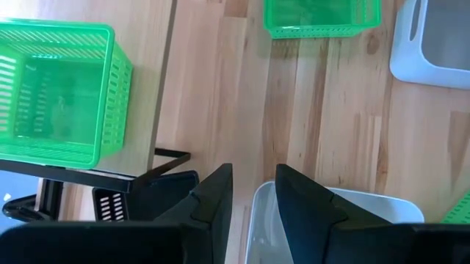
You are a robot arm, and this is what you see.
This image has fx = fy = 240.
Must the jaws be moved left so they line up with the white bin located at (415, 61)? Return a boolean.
false
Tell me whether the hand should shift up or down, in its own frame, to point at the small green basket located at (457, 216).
You'd move down.
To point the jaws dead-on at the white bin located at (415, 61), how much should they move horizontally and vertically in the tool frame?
Shift 21.1 centimeters right and 4.1 centimeters up.
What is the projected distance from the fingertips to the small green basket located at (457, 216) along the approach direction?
Approx. 16.9 centimeters.
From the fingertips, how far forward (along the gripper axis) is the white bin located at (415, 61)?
Around 21.0 centimeters forward.
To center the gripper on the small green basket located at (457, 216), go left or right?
Easy: right.
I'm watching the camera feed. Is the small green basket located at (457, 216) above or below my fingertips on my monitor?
The small green basket located at (457, 216) appears below the fingertips in the photo.
